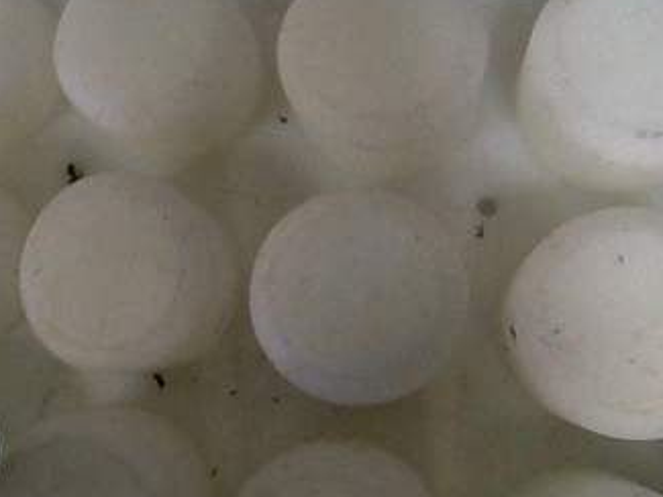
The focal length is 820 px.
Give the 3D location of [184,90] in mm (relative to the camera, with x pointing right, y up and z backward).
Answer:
(-19, 20, -102)

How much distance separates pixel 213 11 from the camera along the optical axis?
0.104 meters

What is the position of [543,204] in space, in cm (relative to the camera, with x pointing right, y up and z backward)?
(2.8, 0.6, -11.3)

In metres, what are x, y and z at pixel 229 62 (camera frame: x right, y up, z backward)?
(-0.013, 0.024, -0.105)

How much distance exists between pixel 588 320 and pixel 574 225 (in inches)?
0.45

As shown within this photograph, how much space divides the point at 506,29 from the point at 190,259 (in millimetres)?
55

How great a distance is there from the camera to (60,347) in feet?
0.321

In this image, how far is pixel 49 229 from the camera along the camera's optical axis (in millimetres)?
100

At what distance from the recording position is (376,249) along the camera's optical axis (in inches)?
3.67

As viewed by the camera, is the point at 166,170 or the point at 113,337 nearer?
the point at 113,337

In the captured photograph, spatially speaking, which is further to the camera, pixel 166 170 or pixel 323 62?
pixel 166 170

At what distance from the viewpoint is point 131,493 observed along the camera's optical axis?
3.70 inches

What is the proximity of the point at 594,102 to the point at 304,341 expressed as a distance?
4.2 cm

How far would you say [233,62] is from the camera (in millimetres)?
106

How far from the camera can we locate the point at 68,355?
0.322 ft

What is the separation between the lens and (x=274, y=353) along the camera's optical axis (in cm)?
9.3

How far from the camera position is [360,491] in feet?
0.302
